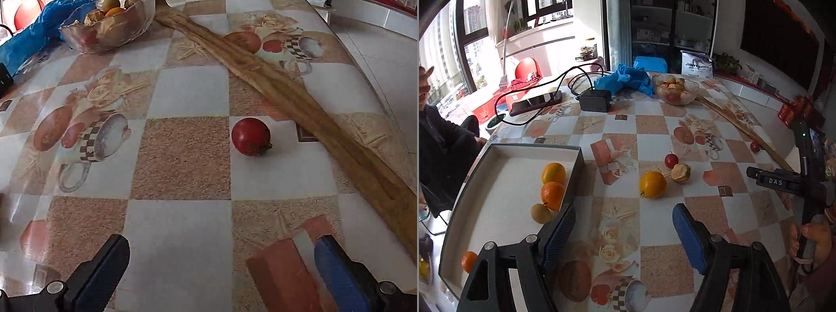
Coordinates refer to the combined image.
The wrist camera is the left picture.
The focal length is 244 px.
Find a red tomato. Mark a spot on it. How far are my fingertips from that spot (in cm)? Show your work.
Where the fingertips would meet: pixel (223, 235), depth ≈ 12.9 cm
Red tomato: pixel (251, 136), depth ≈ 13.7 cm
Forward = object depth - fingertip depth = 13.7 - 12.9 = 0.8 cm
Right of the fingertips ≈ 1.6 cm
Down from the fingertips ≈ -5.5 cm
Straight-line distance = √(forward² + right² + down²) = √(0.8² + 1.6² + (-5.5)²) = 5.8 cm
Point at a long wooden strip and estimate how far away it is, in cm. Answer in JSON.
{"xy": [282, 93], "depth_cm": 16.5}
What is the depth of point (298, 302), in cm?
10.3
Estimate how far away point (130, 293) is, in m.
0.11
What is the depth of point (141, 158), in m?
0.15
